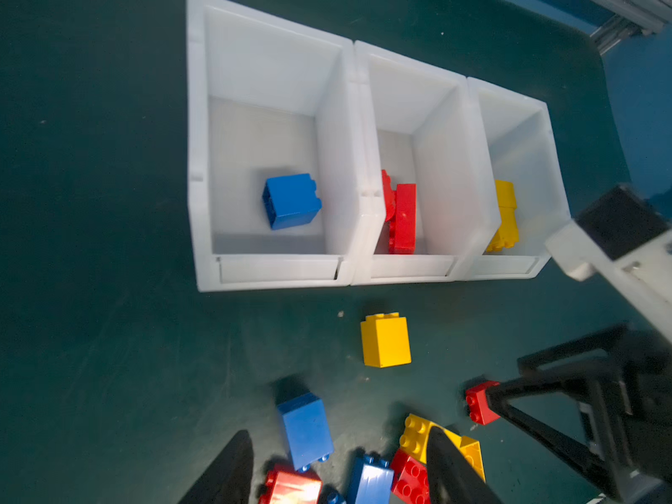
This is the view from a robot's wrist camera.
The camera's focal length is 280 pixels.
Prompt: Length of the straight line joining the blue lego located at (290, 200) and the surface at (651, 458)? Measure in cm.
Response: 24.7 centimetres or so.

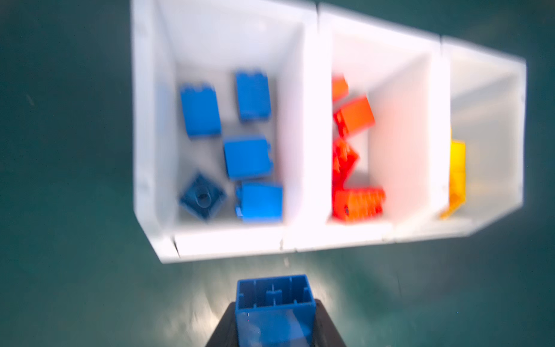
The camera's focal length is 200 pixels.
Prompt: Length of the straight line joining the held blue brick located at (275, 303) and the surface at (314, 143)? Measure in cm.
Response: 10.6 centimetres or so.

